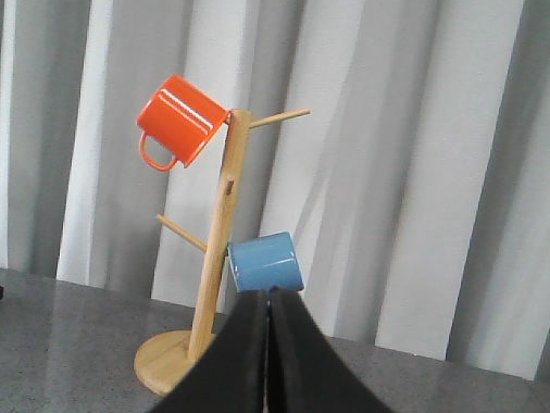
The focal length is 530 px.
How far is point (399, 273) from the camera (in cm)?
70.8
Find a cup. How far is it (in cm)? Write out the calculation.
Location: (180, 116)
Opposite edges: (146, 106), (203, 148)
Span in pixels = √((203 - 146)² + (148 - 106)²) = 71 px
Real span ≈ 6.7 cm
Distance = focal length × real span / span in pixels = 530 × 6.7 / 71 = 50.0 cm
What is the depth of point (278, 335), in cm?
9.2
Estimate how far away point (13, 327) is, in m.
0.614
